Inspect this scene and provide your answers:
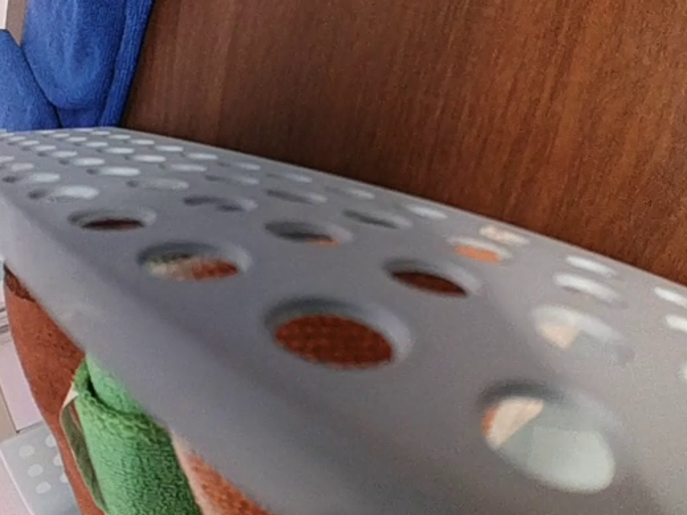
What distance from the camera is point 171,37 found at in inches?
5.33

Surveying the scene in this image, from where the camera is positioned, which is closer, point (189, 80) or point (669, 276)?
point (669, 276)

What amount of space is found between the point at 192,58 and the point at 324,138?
62 mm

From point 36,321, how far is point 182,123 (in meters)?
0.08

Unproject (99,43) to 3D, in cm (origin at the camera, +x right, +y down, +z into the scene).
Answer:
(-9.3, -8.2, 13.9)

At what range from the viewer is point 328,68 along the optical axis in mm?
104

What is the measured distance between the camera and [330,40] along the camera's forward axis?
102 millimetres

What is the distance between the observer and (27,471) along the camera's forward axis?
0.550 ft

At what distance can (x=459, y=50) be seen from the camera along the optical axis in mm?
85

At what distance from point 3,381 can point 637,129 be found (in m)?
0.47

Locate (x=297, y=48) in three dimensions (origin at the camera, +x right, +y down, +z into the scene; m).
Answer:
(-0.012, -0.055, 0.108)

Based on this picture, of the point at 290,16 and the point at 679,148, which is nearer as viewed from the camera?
the point at 679,148

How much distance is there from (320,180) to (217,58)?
2.54 inches

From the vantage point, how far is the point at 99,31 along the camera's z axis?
0.14m

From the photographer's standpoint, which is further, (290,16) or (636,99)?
(290,16)

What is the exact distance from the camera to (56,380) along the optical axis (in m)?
0.12

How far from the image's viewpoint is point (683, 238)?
0.07 m

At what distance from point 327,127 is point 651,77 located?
7.5 cm

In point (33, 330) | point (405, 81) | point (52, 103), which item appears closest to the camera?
point (405, 81)

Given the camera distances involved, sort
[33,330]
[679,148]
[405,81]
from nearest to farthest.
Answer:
[679,148] → [405,81] → [33,330]

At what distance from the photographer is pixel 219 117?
5.11 inches

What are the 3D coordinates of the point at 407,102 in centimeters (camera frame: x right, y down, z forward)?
(1.4, -3.5, 9.5)
